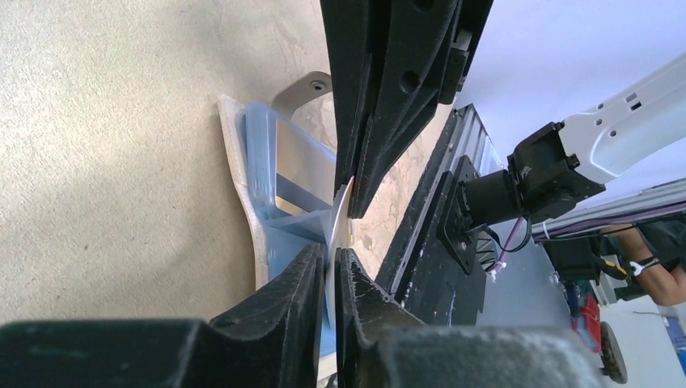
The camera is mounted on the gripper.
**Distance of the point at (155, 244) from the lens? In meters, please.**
0.157 meters.

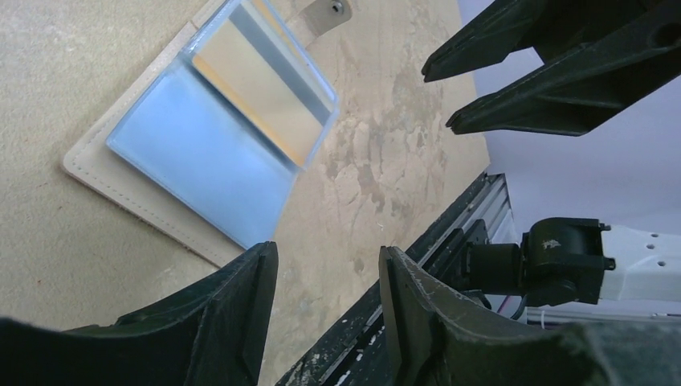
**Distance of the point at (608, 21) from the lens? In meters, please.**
0.164 meters.

